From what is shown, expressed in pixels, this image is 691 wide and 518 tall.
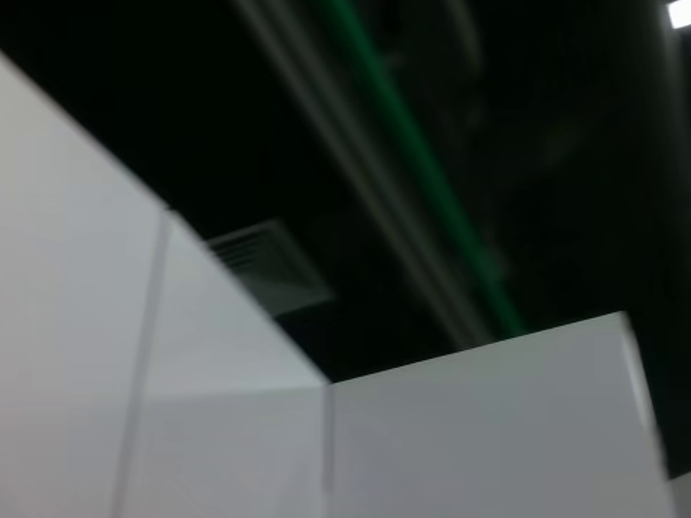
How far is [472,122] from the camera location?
2.997 m

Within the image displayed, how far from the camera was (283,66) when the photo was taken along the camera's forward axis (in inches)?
93.68

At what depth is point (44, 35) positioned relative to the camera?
2.400 metres

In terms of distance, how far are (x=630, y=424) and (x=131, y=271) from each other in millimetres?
573

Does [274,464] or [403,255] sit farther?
[403,255]

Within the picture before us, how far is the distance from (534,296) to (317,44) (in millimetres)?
1782

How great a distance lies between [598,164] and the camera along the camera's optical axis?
3170mm

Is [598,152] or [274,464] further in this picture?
[598,152]

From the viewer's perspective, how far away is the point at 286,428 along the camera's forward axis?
3.491 feet

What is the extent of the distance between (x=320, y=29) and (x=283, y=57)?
0.138m

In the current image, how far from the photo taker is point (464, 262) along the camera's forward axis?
3081mm

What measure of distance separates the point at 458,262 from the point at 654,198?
78.7cm

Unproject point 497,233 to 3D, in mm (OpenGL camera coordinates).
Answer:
(564, 95, -3384)

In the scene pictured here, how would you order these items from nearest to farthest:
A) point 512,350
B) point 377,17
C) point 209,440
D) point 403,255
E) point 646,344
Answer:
point 209,440 < point 512,350 < point 377,17 < point 403,255 < point 646,344

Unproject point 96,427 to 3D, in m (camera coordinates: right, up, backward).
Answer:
(-0.201, -0.137, -0.744)

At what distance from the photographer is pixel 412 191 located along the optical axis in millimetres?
2838

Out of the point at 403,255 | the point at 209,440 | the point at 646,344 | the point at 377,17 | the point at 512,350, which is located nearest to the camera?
the point at 209,440

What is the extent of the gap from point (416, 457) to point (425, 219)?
1.873 metres

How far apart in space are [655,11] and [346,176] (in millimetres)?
1008

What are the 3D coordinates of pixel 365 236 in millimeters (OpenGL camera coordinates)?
(67, 75, -3019)

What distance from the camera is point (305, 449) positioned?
3.613 ft

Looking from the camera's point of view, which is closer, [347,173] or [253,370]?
[253,370]

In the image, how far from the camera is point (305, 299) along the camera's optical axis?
3.316 metres
